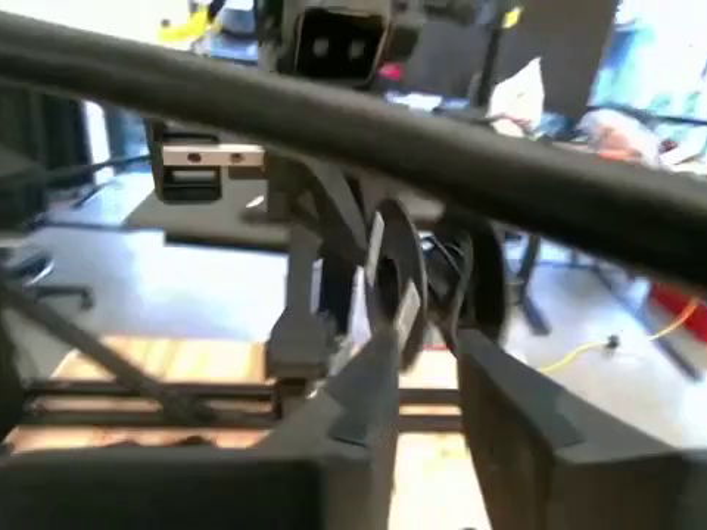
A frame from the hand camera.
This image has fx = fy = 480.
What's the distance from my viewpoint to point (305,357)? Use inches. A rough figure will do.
Roughly 24 in

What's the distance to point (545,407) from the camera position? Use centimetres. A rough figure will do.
Roughly 7 cm

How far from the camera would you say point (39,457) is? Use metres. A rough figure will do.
Roughly 0.04 m

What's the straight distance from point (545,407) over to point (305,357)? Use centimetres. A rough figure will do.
Roughly 57 cm

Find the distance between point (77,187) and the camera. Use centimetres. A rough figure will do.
Roughly 294 cm

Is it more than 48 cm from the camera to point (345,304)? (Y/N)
Y

